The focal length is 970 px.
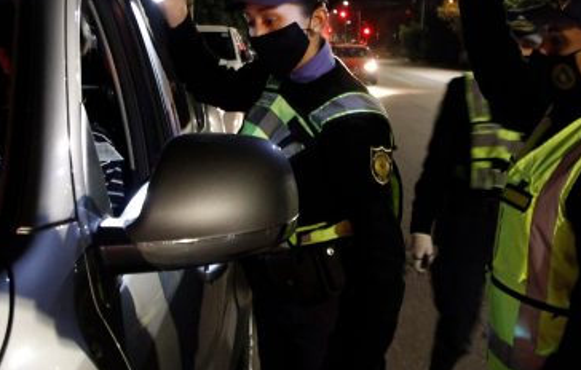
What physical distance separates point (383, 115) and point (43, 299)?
1364 mm

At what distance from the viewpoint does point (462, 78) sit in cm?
422

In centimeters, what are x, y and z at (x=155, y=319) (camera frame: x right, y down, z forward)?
(-27, 27, 198)

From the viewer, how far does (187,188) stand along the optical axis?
64.5 inches

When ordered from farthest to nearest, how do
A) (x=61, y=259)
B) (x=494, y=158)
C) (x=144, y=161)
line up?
(x=494, y=158) > (x=144, y=161) > (x=61, y=259)

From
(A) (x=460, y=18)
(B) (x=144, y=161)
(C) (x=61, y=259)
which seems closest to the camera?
(C) (x=61, y=259)

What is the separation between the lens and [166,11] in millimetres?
3471

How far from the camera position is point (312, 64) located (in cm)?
276

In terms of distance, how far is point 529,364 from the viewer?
2.50 m

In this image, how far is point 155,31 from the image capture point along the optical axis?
340 cm

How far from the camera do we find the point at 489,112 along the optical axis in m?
4.02

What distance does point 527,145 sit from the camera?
2.71 meters

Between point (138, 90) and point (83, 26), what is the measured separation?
0.23 m

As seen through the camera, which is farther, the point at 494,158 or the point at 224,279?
the point at 494,158

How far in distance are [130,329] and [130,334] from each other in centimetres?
1

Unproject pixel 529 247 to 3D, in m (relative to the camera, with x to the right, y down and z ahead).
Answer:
(0.59, 0.16, 2.45)

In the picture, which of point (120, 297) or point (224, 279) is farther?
point (224, 279)

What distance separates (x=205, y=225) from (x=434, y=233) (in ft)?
9.82

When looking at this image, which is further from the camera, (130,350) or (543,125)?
(543,125)

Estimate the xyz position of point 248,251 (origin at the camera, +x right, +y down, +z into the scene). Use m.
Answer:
(-0.07, 0.12, 1.72)

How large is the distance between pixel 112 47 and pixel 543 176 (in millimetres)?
1149

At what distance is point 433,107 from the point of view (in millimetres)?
23566

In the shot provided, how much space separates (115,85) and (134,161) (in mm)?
216
